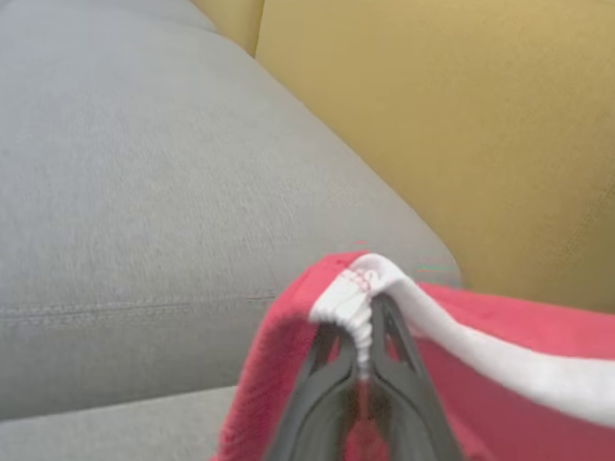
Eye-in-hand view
the yellow backrest near (503, 109) distance from lens: 20.9 inches.
point (330, 392) z-depth: 2.8 inches.
viewer distance to point (124, 182): 16.8 inches.
